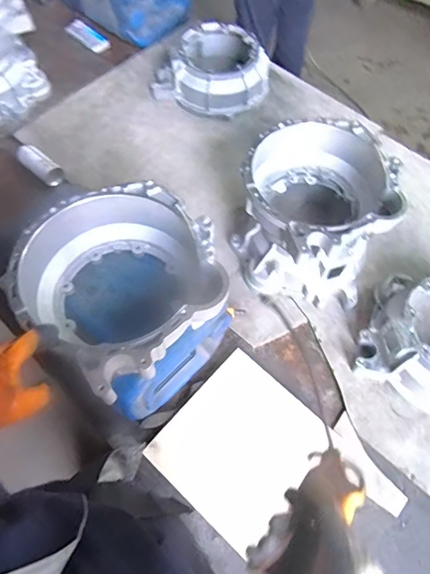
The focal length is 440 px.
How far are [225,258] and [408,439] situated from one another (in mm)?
561

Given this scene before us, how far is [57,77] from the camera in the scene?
1415 mm

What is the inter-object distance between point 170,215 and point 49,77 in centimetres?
93.9

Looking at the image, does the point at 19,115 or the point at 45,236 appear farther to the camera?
the point at 19,115

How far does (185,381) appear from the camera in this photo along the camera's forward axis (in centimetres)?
92.7

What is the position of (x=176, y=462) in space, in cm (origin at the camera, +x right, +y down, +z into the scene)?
(-7.7, 35.0, 87.4)

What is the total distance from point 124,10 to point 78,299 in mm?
1063

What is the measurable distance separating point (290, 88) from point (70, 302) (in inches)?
40.67

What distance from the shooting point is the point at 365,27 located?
2.260 metres

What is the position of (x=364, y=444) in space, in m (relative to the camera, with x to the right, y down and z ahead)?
(0.312, 0.328, 0.914)

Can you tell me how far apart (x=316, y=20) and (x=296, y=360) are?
7.157ft

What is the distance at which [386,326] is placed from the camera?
934 mm

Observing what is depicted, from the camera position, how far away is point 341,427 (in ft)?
3.086

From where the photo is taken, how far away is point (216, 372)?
3.139ft

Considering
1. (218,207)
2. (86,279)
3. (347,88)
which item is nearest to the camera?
(86,279)

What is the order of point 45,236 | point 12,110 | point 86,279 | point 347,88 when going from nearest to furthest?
point 45,236 < point 86,279 < point 12,110 < point 347,88

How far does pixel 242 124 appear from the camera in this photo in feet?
4.329

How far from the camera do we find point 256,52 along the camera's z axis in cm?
129.3

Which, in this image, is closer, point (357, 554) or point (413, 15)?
point (357, 554)

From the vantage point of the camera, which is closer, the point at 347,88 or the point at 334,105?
the point at 334,105

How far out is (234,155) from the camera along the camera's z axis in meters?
1.261

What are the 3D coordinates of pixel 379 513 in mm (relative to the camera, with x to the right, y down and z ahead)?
(322, 442, 855)

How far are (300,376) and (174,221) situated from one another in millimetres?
459
